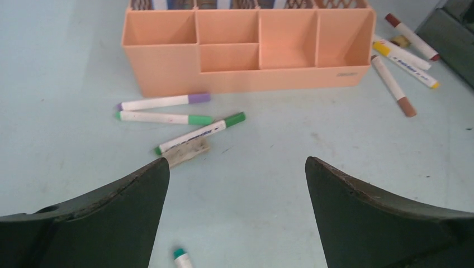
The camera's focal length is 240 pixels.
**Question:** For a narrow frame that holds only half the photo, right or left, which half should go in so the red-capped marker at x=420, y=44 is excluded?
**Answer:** left

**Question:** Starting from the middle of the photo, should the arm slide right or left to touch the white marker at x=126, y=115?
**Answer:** left

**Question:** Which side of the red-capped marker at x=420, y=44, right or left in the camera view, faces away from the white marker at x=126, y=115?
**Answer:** right

